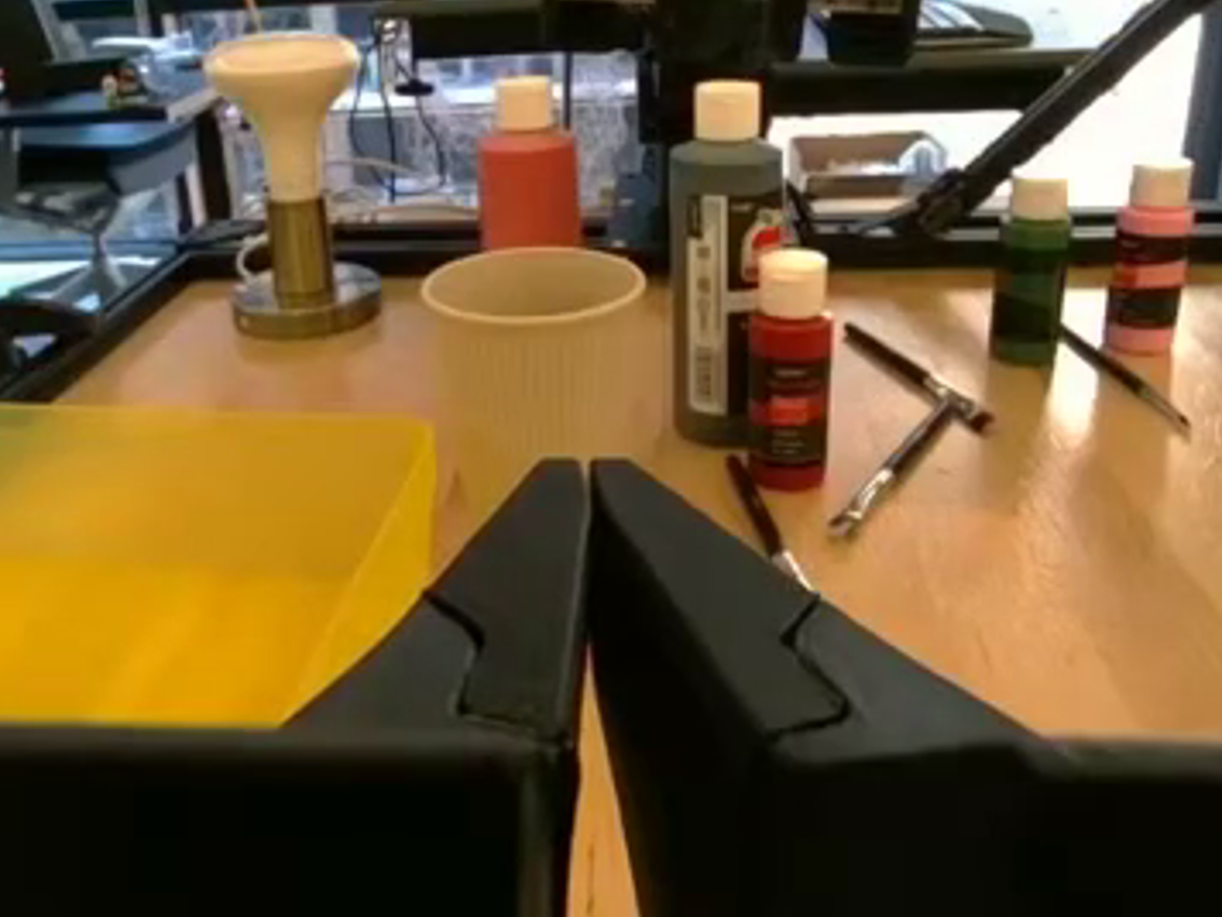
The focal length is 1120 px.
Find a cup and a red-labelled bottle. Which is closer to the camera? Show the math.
Cup: pixel (550, 389), depth ≈ 39.4 cm
Red-labelled bottle: pixel (787, 331), depth ≈ 44.8 cm
Depths: 39.4 < 44.8
Closer to the camera: cup
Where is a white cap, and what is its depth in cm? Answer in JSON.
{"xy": [725, 97], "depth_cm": 47.4}
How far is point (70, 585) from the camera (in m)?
0.44
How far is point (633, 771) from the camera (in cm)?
8.4
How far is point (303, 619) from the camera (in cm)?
40.9
